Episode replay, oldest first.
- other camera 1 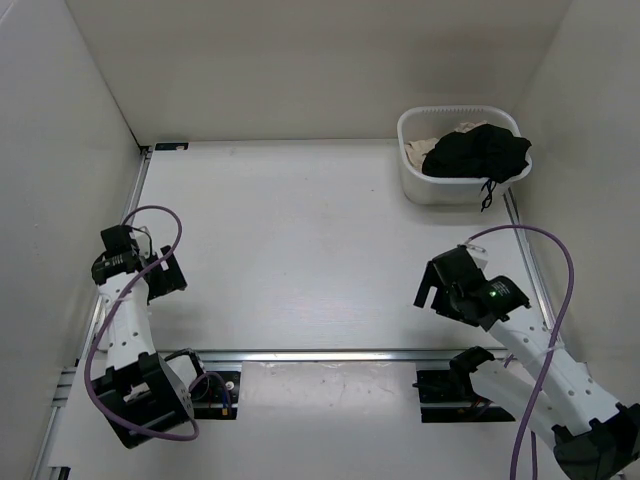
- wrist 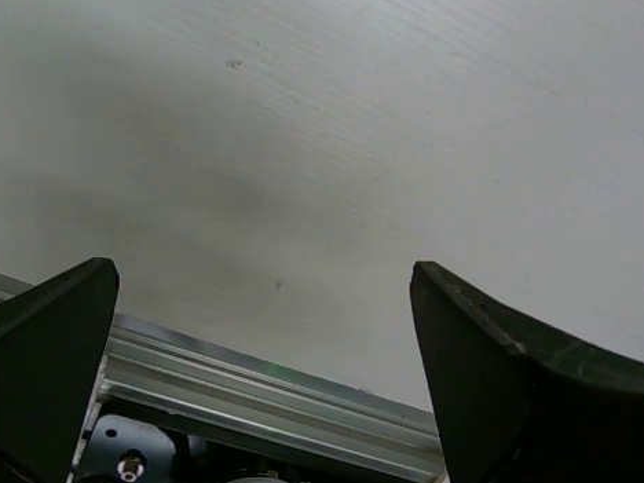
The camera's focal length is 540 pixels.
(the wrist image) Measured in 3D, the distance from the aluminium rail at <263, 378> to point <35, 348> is 20 centimeters.
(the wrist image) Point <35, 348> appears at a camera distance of 10 centimeters.
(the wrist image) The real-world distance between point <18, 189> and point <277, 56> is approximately 12 centimeters.
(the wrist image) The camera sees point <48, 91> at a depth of 20 centimeters.
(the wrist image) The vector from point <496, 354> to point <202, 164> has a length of 16 centimeters.
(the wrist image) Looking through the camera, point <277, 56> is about 21 centimeters away.
